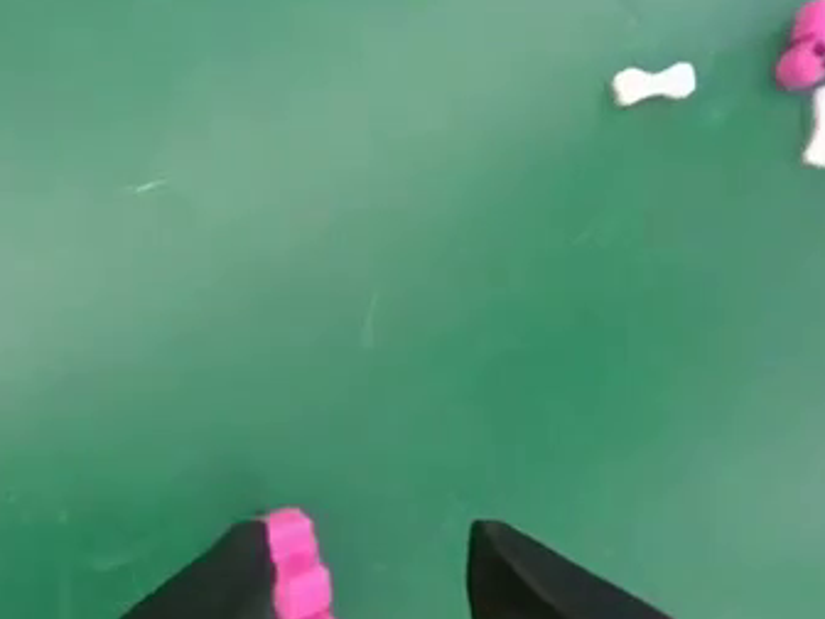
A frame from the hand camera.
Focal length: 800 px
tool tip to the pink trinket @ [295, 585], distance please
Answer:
6.9 centimeters
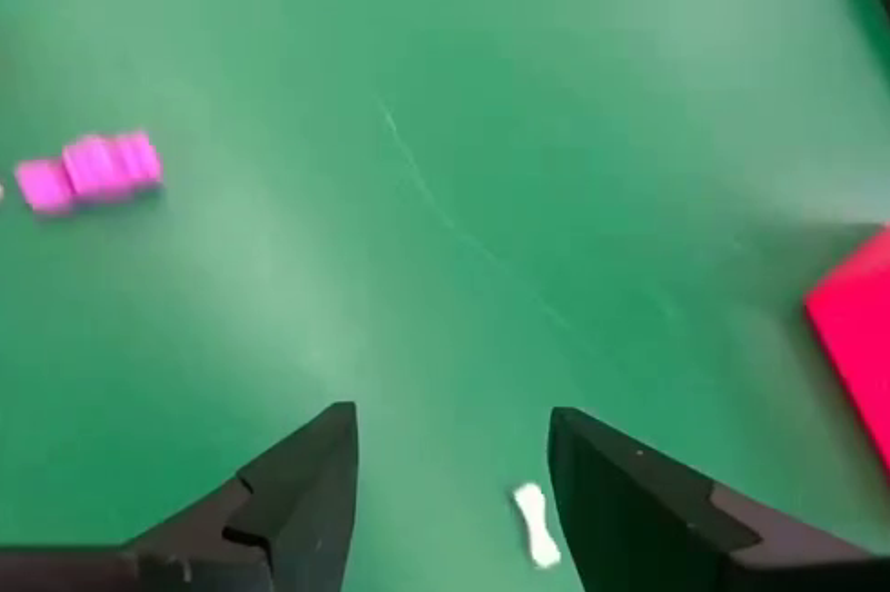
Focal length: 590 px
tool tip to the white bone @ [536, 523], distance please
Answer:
11.0 centimeters
